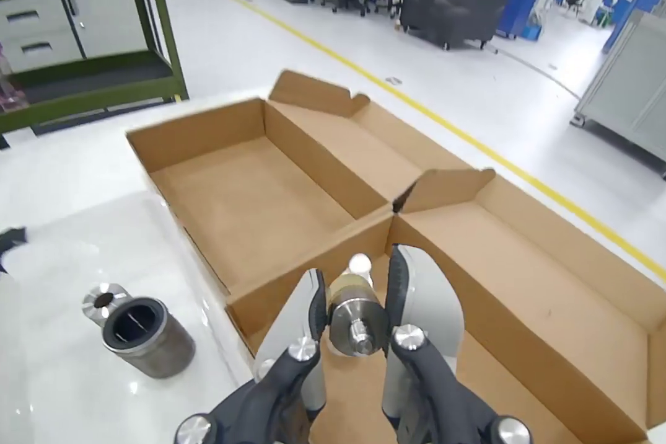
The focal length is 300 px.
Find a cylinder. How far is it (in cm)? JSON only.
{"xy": [152, 333], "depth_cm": 23.4}
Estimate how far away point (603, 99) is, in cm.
185.8
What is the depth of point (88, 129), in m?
0.49
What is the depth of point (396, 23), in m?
3.44
